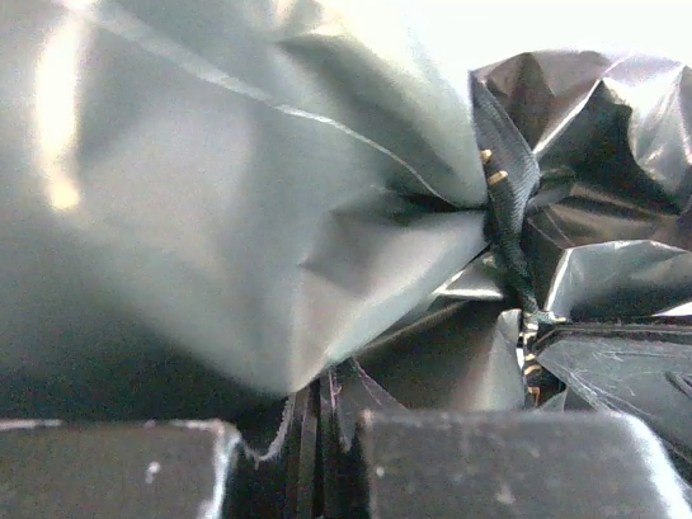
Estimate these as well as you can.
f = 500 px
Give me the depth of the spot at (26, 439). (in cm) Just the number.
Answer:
3.2
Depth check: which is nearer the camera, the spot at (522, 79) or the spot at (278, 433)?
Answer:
spot at (278, 433)
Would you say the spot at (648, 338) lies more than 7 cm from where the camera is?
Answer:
yes
